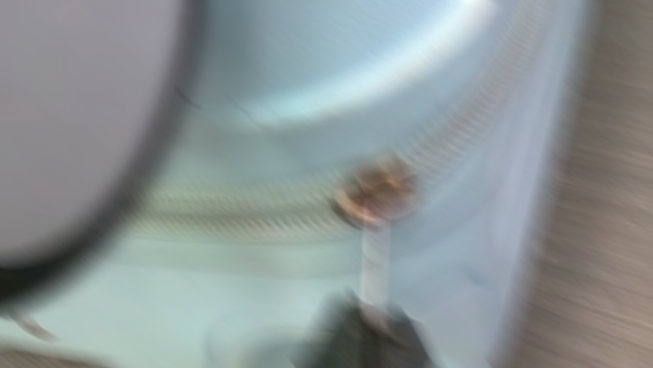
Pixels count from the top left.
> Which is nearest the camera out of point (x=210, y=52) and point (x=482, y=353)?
point (x=210, y=52)
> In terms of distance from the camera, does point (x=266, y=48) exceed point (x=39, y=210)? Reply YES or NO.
YES
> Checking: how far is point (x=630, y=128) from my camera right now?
29.2 cm
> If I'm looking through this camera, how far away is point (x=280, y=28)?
12.2 cm
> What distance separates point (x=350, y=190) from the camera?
13.4 cm
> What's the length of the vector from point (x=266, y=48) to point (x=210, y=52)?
0.9 cm
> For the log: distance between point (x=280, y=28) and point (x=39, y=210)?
4.7 cm
